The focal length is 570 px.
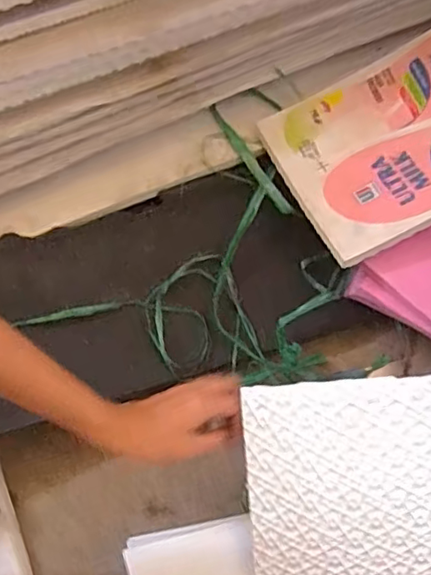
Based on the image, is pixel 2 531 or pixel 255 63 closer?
pixel 2 531

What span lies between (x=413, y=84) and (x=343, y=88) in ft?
0.228

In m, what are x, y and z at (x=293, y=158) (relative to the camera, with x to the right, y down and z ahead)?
(0.078, -0.123, 0.595)

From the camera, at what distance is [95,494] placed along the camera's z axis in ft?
1.800

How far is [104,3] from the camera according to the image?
0.590 meters

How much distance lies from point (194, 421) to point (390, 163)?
0.318 meters

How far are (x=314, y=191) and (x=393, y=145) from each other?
90 millimetres

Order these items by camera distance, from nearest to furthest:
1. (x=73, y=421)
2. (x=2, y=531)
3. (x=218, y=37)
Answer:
1. (x=73, y=421)
2. (x=2, y=531)
3. (x=218, y=37)

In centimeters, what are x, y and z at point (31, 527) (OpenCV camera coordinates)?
(-18.2, 23.7, 53.3)

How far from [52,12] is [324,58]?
0.276 meters

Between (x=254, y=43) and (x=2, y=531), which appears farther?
(x=254, y=43)

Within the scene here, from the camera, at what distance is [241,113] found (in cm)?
64.4

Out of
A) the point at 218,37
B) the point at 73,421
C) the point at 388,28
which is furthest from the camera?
the point at 388,28

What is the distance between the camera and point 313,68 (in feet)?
2.157

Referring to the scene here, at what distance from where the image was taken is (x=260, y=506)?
1.471 ft

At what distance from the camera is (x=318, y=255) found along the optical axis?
585mm

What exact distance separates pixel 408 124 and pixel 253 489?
0.385 metres

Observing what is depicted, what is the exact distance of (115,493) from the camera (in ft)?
1.800

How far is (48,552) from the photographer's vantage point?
20.64 inches

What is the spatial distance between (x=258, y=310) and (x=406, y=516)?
24.7cm

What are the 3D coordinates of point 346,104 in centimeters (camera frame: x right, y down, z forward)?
(13.3, -18.0, 61.8)

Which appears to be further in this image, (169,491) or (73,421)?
(169,491)

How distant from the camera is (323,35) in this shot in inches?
24.85
